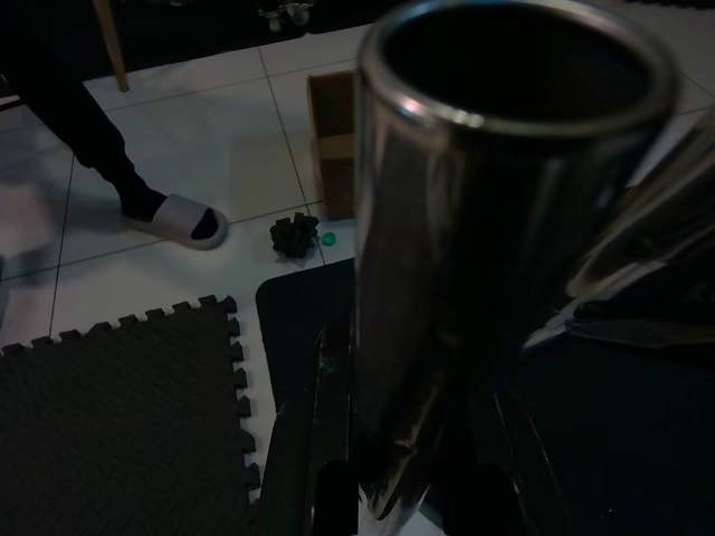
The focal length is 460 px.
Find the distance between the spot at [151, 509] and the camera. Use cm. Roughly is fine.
69cm

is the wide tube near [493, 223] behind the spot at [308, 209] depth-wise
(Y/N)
N

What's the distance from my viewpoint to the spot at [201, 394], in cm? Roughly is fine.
78cm

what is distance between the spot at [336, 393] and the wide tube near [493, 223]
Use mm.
38mm

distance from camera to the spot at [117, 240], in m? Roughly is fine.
1.01m

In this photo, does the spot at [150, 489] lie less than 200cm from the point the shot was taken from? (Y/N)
Y

